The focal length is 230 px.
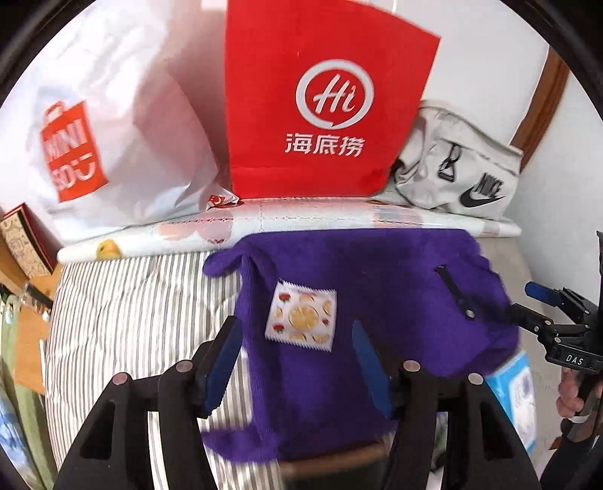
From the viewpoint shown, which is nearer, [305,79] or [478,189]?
[305,79]

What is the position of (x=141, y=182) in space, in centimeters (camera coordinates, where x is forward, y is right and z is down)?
(17.7, -15.0, -7.7)

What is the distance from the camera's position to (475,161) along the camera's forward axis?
265 mm

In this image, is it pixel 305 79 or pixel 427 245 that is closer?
pixel 305 79

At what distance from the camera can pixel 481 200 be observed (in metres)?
0.30

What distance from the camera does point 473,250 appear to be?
275 millimetres

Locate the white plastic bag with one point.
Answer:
[112, 124]

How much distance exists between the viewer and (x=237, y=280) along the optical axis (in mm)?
241

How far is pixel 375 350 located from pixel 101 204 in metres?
0.26

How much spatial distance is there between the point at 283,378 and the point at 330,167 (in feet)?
0.81

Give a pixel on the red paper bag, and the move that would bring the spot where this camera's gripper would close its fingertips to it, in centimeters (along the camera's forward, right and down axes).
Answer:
[324,102], offset (6.8, 2.8, -20.1)

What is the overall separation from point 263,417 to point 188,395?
0.358ft

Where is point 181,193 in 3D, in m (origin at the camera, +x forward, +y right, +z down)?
(0.221, -0.126, -0.074)

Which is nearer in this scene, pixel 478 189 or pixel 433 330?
pixel 433 330

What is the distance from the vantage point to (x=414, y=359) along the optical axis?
8.31 inches

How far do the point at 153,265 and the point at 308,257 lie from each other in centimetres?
18.3

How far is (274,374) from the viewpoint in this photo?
0.603 ft

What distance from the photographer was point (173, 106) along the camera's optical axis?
0.523ft

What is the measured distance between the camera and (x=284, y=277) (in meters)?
0.24
